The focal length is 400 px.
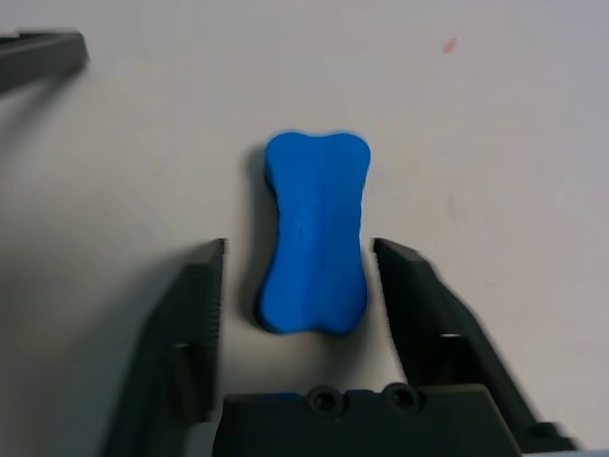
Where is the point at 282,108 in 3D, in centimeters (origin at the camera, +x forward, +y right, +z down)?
(16.4, -0.9, -5.0)

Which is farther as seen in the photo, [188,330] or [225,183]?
[225,183]

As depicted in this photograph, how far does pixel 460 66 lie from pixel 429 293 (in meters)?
0.13

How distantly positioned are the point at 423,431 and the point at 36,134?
164 mm

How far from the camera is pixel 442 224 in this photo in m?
0.17

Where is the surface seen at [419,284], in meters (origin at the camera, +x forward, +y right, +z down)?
(0.101, 0.029, 0.014)

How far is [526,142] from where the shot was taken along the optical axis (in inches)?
6.98

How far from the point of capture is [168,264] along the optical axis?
0.14 metres

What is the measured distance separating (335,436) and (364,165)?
0.353 feet

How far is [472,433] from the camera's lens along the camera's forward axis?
0.06m

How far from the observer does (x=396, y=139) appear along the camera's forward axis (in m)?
0.17

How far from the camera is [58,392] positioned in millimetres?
133

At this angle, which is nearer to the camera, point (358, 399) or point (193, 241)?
point (358, 399)

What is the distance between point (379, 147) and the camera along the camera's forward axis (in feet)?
0.55

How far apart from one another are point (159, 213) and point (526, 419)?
13.0 centimetres

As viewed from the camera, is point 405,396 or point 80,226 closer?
point 405,396

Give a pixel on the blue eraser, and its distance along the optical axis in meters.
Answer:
[315,235], 0.143 meters

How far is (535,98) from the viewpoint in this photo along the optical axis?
18.3 cm
